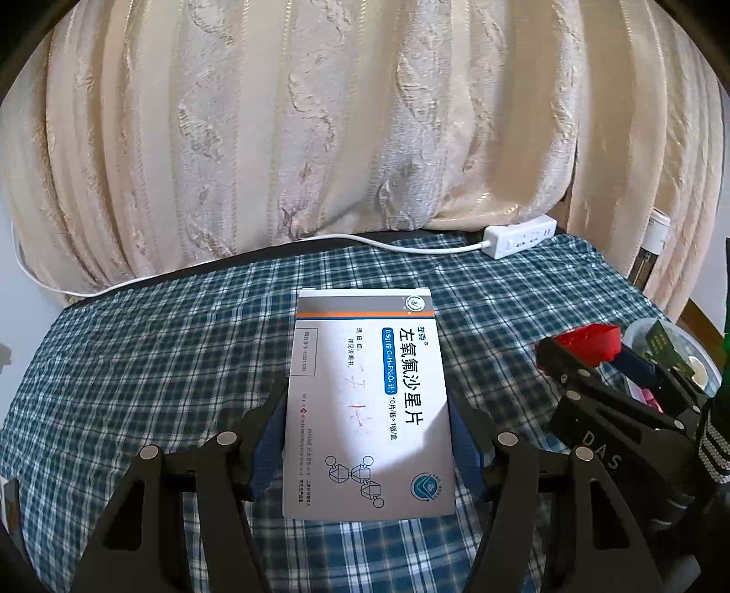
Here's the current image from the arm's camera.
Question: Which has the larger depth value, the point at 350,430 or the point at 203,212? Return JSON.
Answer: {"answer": "point at 203,212"}

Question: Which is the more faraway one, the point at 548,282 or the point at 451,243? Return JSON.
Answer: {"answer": "point at 451,243"}

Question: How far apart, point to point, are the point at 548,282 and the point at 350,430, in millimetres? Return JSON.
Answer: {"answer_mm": 370}

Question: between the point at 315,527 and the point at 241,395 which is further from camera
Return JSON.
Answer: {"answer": "point at 241,395"}

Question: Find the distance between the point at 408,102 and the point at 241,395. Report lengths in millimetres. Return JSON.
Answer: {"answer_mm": 364}

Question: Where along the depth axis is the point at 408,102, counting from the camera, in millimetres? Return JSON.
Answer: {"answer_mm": 266}

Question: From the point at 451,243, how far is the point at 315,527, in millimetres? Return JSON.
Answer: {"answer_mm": 423}

